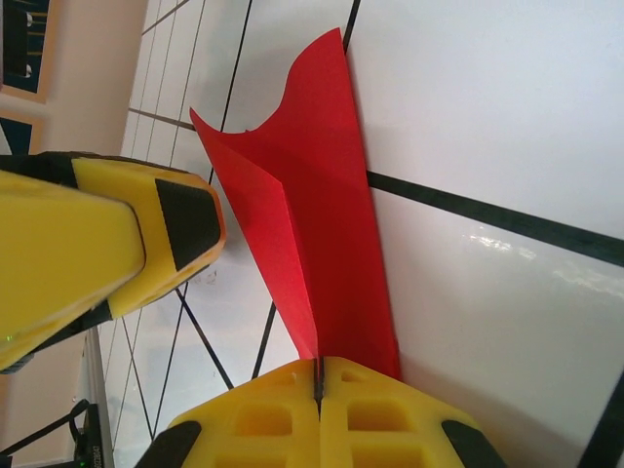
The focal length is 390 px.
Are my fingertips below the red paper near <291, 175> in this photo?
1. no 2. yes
2
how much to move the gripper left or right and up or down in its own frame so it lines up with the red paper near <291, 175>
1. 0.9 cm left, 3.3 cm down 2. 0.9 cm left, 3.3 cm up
2
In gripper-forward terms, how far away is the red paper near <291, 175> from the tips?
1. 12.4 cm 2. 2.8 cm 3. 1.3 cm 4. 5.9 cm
4
